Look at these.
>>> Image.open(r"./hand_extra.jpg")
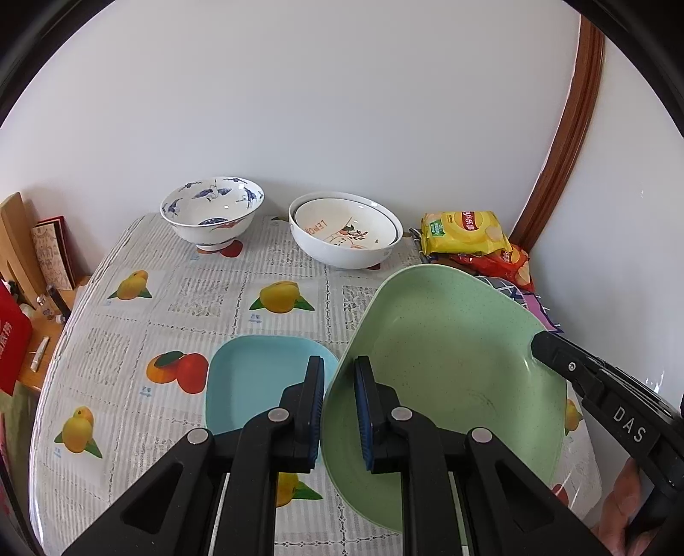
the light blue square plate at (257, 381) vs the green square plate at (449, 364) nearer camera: The green square plate
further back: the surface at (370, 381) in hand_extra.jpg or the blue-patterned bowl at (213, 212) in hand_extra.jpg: The blue-patterned bowl at (213, 212) in hand_extra.jpg
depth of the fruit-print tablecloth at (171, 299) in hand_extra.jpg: 0.32 metres
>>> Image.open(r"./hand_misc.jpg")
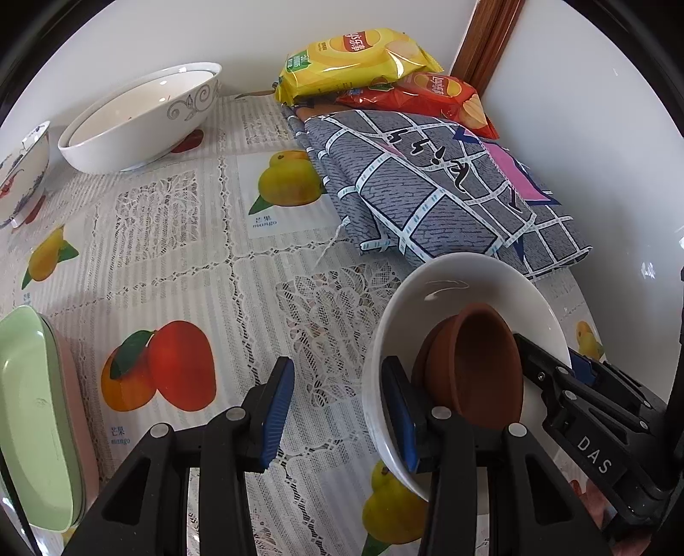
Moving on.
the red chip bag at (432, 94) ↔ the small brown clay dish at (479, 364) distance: 0.30 metres
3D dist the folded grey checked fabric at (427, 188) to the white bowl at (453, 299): 0.06 metres
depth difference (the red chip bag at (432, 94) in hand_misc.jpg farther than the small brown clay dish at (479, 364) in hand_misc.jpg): 0.11 metres
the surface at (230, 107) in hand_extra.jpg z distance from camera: 0.36 metres
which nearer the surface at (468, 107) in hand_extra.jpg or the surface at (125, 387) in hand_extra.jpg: The surface at (125, 387) in hand_extra.jpg
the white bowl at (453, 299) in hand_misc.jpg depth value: 0.13 metres
